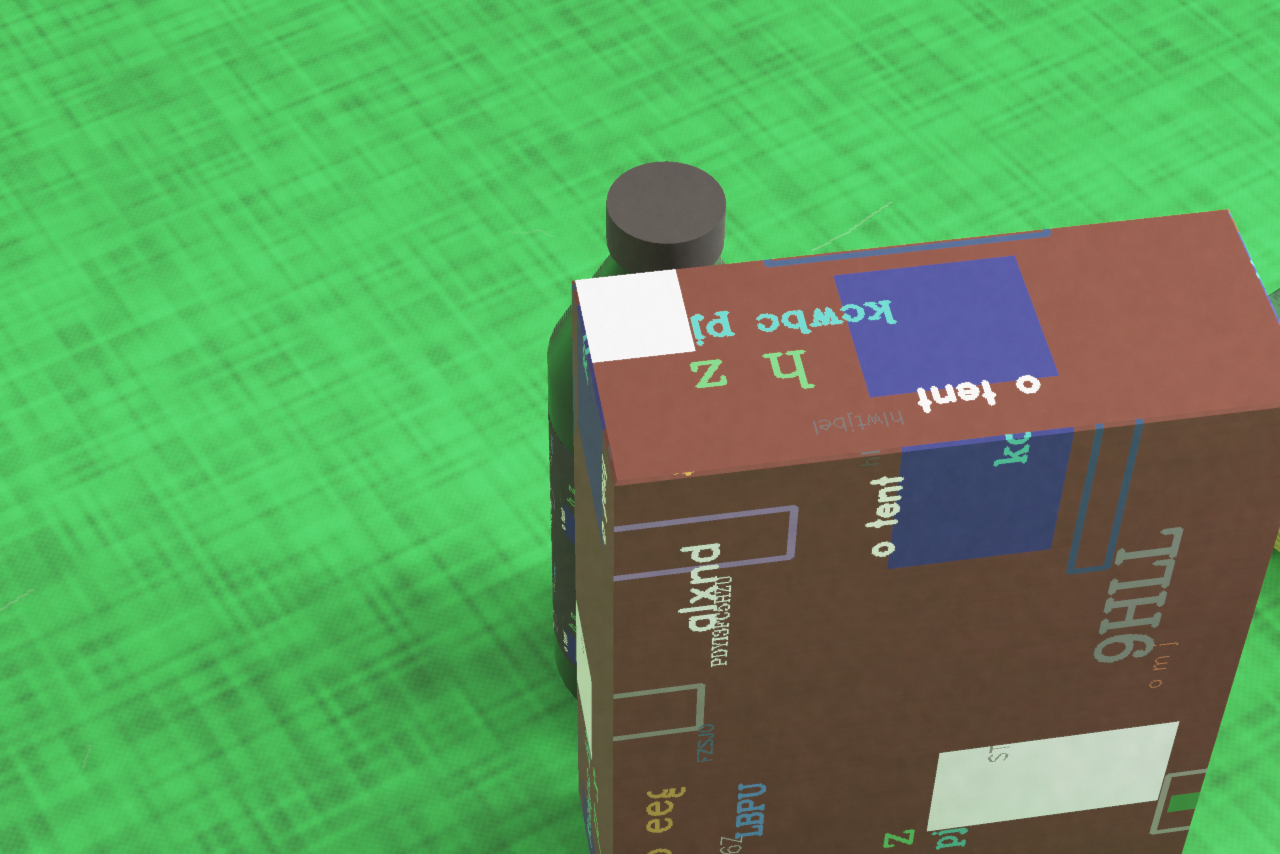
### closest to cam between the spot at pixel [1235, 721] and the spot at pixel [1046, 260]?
spot at pixel [1046, 260]

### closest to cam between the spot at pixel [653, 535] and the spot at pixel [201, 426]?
spot at pixel [653, 535]

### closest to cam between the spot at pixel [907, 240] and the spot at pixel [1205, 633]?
spot at pixel [1205, 633]

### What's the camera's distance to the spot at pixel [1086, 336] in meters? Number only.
0.589

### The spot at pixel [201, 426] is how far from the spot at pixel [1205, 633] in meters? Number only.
0.354

